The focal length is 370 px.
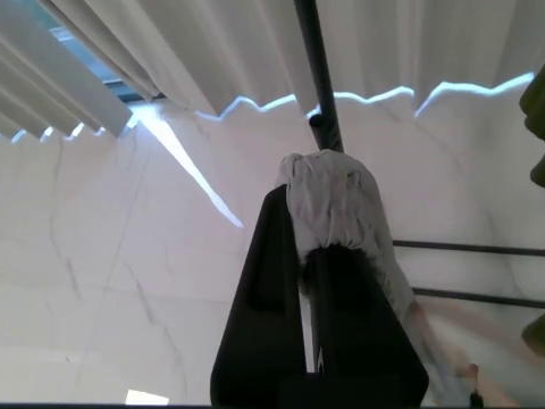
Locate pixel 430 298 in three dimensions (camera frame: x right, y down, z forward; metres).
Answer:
(0.460, 0.273, 1.076)

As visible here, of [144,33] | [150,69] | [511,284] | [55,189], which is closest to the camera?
[511,284]

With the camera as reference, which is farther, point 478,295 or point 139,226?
point 139,226

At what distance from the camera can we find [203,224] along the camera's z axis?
4.606 feet

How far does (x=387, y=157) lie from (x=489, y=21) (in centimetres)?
48.6

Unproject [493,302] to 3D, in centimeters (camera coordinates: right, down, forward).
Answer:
(61.1, 27.2, 102.4)

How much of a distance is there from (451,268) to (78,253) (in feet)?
4.58

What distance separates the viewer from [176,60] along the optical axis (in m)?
1.32

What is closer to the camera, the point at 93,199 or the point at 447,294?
the point at 447,294

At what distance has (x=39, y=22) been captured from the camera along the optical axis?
1.32 meters

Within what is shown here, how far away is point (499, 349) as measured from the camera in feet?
3.21

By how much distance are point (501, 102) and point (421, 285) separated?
69.4cm

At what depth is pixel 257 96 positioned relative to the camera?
1.50 metres

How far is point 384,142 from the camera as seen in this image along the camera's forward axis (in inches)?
52.52

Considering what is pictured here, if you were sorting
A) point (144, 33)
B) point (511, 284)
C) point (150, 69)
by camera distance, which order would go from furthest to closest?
point (150, 69) > point (144, 33) > point (511, 284)

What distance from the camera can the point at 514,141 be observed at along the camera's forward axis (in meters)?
1.20

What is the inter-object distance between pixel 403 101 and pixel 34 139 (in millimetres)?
1818

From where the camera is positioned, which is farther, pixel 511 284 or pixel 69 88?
pixel 69 88

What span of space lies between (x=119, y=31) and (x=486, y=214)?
136.7cm

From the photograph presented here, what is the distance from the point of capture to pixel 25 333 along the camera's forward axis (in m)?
1.40

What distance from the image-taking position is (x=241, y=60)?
1328 millimetres

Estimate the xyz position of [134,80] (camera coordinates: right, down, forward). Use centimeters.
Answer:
(-58.6, -52.8, 154.4)

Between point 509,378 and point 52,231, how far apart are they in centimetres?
174.3
